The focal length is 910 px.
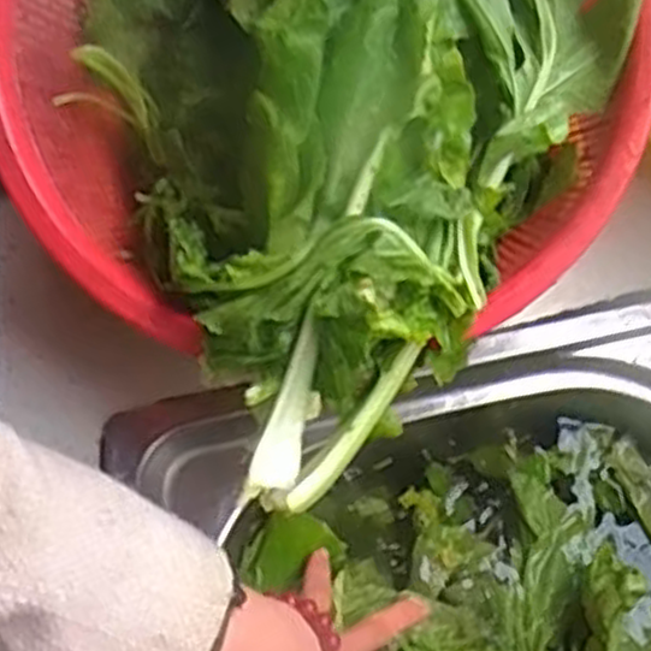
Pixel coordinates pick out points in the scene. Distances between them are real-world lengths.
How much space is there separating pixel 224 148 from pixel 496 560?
0.287 m

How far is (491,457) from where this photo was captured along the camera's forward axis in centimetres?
58.2

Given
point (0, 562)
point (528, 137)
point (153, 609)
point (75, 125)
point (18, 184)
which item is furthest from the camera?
point (75, 125)

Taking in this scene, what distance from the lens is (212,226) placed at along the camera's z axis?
0.456 meters

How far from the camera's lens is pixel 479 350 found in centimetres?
54.3

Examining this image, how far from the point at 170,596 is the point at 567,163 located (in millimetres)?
271

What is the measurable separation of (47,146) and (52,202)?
0.040m

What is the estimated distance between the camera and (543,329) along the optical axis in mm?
549

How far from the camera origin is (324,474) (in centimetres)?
39.8

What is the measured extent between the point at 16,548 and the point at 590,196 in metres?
0.282

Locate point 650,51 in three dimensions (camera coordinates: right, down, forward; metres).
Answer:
(0.155, -0.131, 0.410)

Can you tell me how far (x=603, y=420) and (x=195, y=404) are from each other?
254 mm

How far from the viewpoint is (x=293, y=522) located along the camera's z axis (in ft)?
1.816

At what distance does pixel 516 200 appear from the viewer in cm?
46.8

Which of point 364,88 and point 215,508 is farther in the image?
point 215,508

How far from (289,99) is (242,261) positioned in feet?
0.247

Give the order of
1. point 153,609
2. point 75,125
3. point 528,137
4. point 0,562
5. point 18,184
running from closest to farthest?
point 0,562, point 153,609, point 528,137, point 18,184, point 75,125

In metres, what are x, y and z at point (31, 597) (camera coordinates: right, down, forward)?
(-0.094, 0.088, 0.321)

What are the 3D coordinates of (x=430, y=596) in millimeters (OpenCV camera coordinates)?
(64, 161, 547)

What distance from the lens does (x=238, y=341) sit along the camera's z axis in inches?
15.83

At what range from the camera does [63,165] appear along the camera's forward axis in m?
0.489

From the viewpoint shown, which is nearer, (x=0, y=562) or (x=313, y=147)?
(x=0, y=562)

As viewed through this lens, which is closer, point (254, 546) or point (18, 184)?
point (18, 184)
